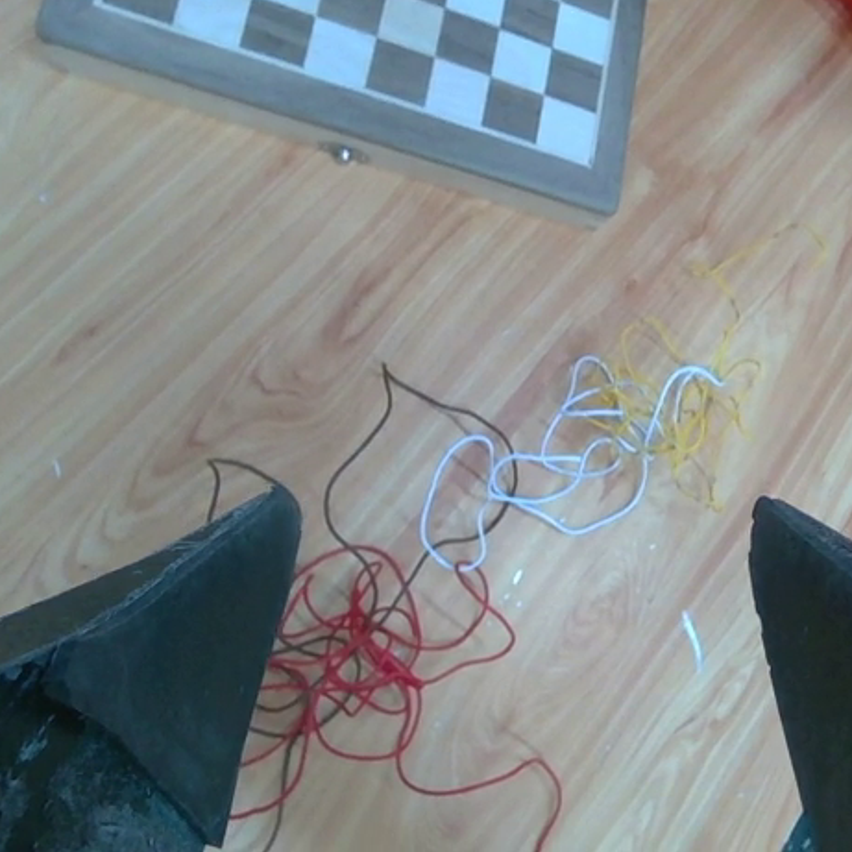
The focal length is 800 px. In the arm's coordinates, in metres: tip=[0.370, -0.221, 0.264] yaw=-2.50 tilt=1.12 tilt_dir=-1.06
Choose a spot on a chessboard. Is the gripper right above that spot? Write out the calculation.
Chessboard: at (450, 71)
Where the gripper would land: (374, 560)
Gap right in the image ≈ 0.022 m
Gap up in the image ≈ 0.250 m
Image right, in the arm's axes = (cos(yaw), sin(yaw)) = (cos(-2.50), sin(-2.50)) = (-0.801, -0.598)
Image up, in the arm's axes = (-sin(yaw), cos(yaw)) = (0.598, -0.801)
Move = gap right * image right + gap up * image up = 0.022 * (-0.801, -0.598) + 0.250 * (0.598, -0.801) = (0.132, -0.213) m
Goal = tip + move = (0.370, -0.221) + (0.132, -0.213) = (0.502, -0.434) m
Distance to move = sqrt(0.132^2 + (-0.213)^2) = 0.251 m
Lined up (within 0.02 m)? 0.251 >= 0.02, so no
